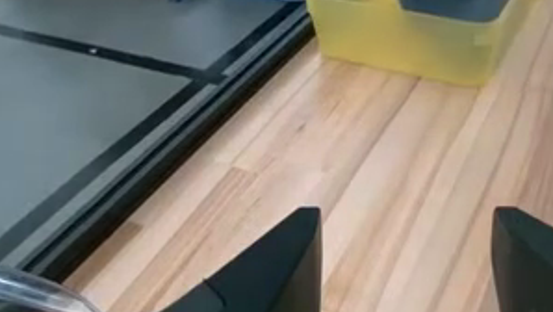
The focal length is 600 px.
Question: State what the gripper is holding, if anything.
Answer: Nothing; it's empty.

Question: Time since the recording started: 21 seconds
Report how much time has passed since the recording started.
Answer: 21 seconds

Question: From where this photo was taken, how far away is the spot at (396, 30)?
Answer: 51.9 cm

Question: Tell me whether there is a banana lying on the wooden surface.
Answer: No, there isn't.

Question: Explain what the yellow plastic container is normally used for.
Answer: It is normally used for storing or holding small items.

